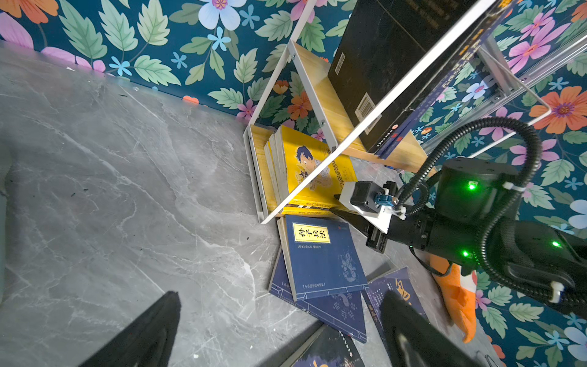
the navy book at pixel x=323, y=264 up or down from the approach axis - down
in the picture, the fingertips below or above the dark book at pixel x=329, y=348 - above
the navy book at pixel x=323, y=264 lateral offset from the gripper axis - right: 3.1 inches
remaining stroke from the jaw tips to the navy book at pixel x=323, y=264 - 8.2 inches
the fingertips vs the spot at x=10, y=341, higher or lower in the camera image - higher
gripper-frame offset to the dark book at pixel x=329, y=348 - right: 2.9 inches, down: 9.9 inches, forward: 4.3 inches
